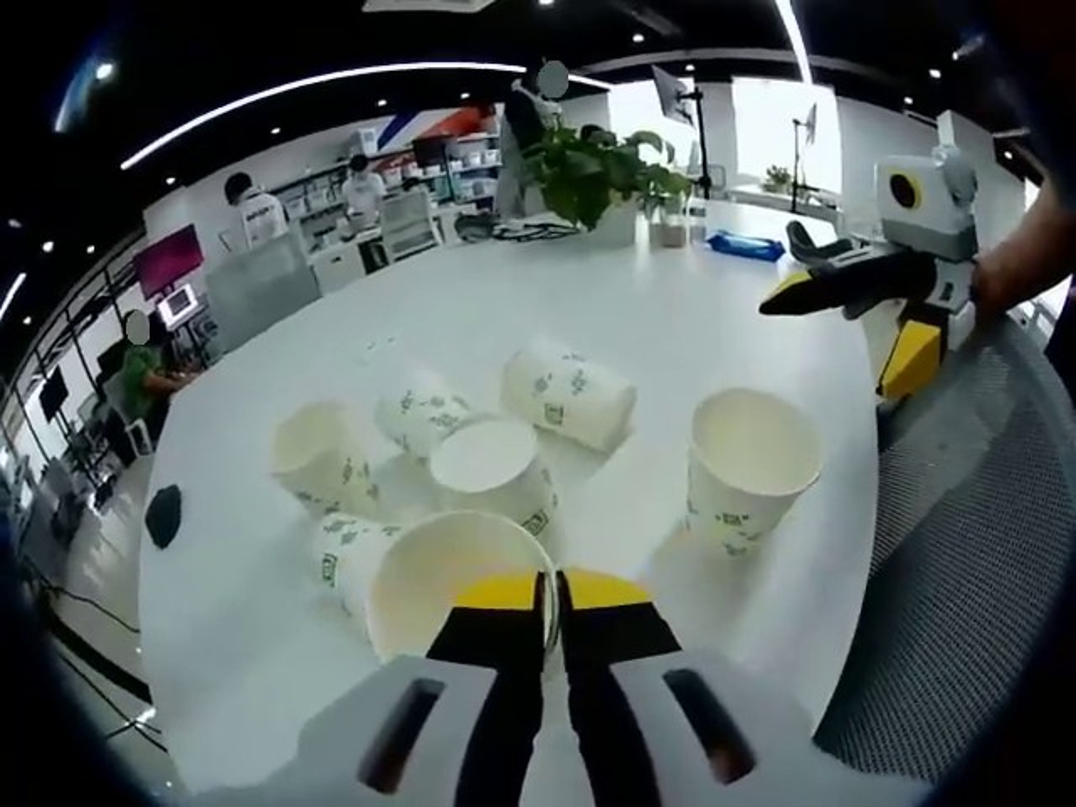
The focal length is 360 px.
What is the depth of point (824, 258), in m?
0.537
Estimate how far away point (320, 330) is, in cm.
61.9
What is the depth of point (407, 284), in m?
0.752
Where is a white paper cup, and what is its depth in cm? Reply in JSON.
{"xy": [421, 411], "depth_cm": 23.1}
